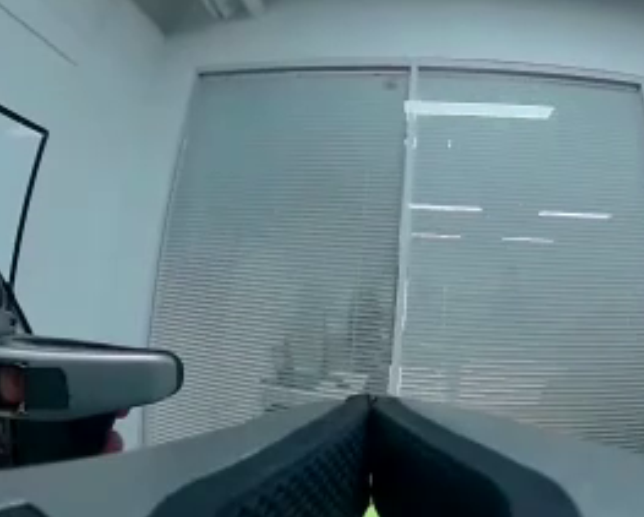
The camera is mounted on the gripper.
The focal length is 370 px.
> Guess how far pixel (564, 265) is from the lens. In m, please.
1.373 meters
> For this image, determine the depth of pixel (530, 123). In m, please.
1.459 meters
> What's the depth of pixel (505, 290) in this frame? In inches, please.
56.2 inches
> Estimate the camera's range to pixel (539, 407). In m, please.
1.335 meters
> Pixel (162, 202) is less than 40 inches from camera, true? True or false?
False
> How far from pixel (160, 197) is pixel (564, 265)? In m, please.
1.970 meters
